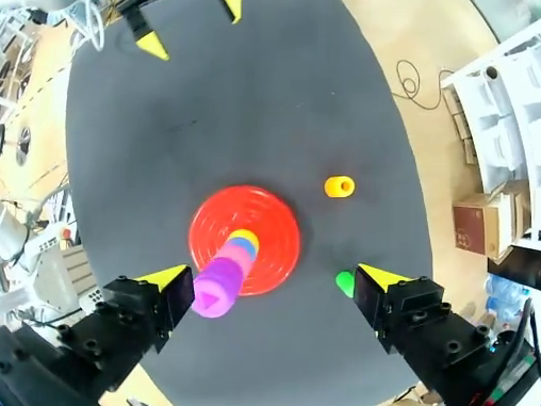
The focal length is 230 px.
1. Relative to the camera, is the spot at x=460, y=217 farther off than the spot at x=307, y=128?
yes
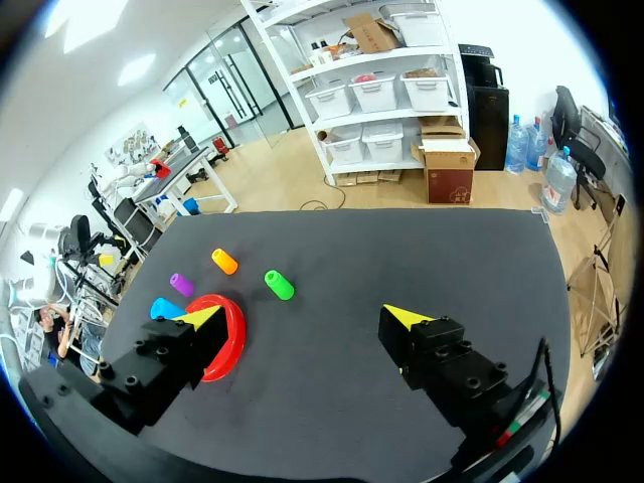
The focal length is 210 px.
2. Relative to the camera, is the spot at x=218, y=180 farther off than the spot at x=208, y=108?
no
